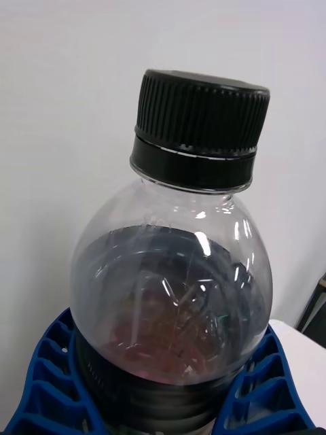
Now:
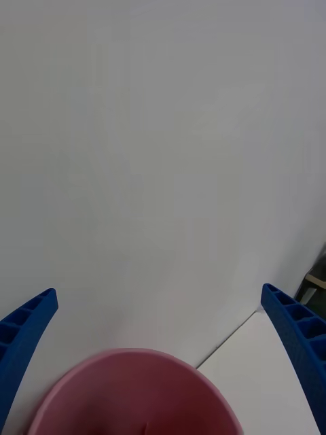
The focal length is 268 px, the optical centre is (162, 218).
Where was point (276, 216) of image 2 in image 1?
[291, 223]
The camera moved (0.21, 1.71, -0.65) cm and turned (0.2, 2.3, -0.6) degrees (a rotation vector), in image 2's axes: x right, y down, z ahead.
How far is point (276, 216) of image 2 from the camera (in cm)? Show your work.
Same point in image 1: (291, 223)
Lens distortion: small
With the camera's turn undone = (291, 223) rotated by (-0.2, -2.3, 0.6) degrees = (278, 225)
Shift in y = 225 - 216 = 9 px, too small to triangulate
Depth ~ 48.8 cm
